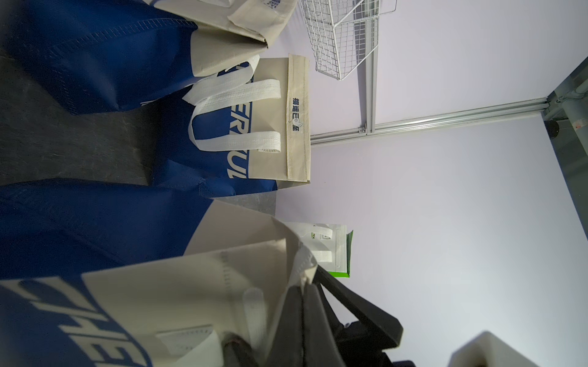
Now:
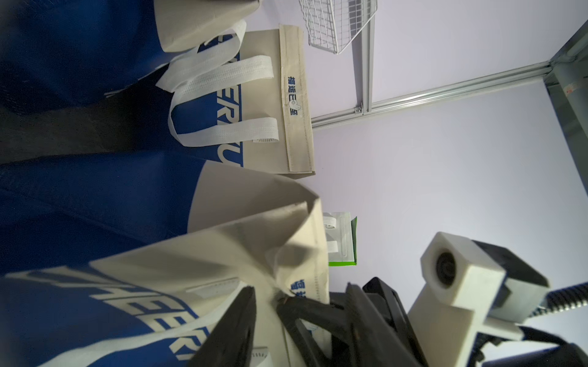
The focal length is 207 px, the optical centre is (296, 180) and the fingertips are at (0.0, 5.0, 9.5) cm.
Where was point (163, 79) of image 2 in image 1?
[188, 94]
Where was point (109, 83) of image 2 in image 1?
[148, 95]
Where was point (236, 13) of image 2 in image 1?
[251, 54]
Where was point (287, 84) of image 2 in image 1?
[291, 104]
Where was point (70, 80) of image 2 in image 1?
[118, 91]
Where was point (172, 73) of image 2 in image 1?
[197, 91]
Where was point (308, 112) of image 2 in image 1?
[308, 129]
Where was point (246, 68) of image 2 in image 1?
[258, 89]
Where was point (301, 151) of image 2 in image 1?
[299, 162]
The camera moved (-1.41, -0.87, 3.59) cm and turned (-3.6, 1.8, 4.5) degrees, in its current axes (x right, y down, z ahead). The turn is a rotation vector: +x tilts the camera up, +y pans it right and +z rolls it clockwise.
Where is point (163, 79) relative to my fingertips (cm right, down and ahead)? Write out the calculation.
In image 1: (188, 94)
Lens distortion: small
With the camera's turn undone = (188, 94) rotated by (3.6, -1.8, -4.5) degrees = (169, 86)
Disparity in y = 86 − 79 = 7 px, too small to triangulate
Depth by eye ≈ 20.5 cm
Right of the camera ≈ -13.3 cm
Down from the camera ≈ -9.5 cm
From the fingertips = (right, down, depth) − fingertips = (-13.3, -9.5, 20.5) − (0.0, 5.0, 9.5) = (-13.3, -14.5, 11.0) cm
If I closed now, would that point be between the fingertips? no
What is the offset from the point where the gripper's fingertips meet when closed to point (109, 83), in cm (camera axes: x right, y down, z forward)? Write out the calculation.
In image 1: (148, 95)
Lens distortion: small
With the camera's turn undone = (148, 95) rotated by (3.6, -1.8, -4.5) degrees = (127, 90)
Disparity in x = 127 − 109 = 18 px
Pixels from centre = 127 − 296 = -169 px
Depth = (focal length × move right − pixels from centre × move ahead) / disparity = (207 × (-1.41) − (-169) × 3.59) / 18 = (-291.87 − (-606.71)) / 18 = 314.84 / 18 = 17.5 cm
Right of the camera ≈ -15.9 cm
Down from the camera ≈ -7.7 cm
From the fingertips = (right, down, depth) − fingertips = (-15.9, -7.7, 17.5) − (0.0, 5.0, 9.5) = (-15.9, -12.7, 8.0) cm
If I closed now, would that point be between the fingertips? no
